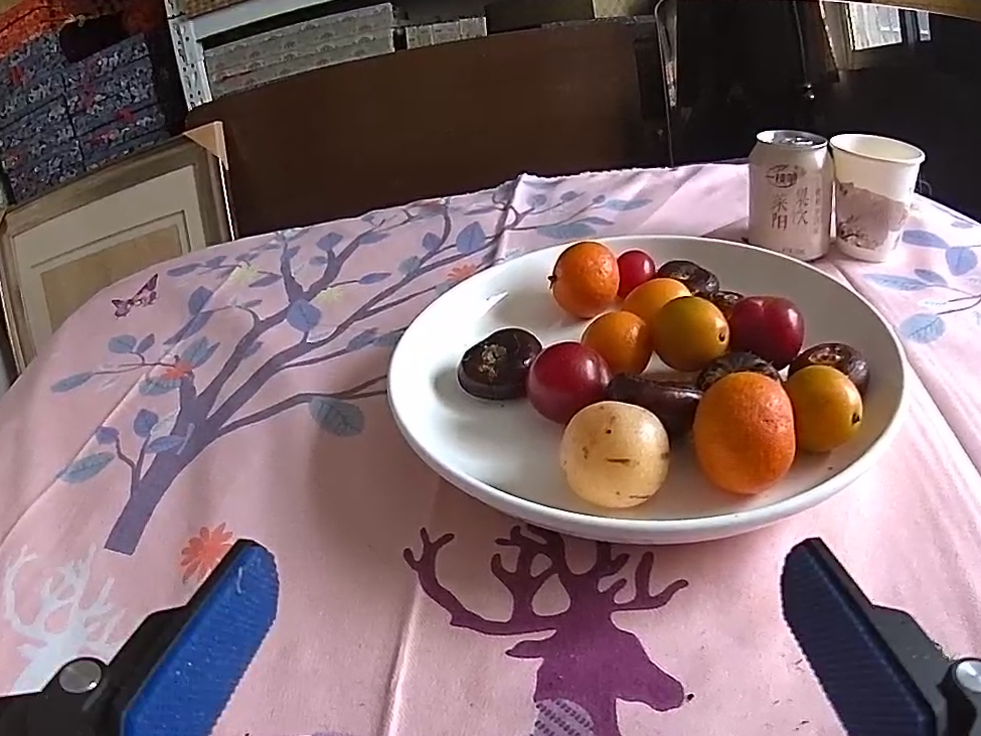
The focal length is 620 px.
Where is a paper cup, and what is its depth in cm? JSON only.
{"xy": [874, 193], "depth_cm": 38.0}
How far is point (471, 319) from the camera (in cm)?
36.6
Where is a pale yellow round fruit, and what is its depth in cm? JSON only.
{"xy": [615, 455], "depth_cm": 22.5}
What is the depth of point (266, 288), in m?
0.499
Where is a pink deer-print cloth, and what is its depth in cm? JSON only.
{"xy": [356, 680], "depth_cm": 19.7}
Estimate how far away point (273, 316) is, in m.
0.450
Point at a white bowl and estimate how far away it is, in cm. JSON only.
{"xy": [437, 408], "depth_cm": 30.5}
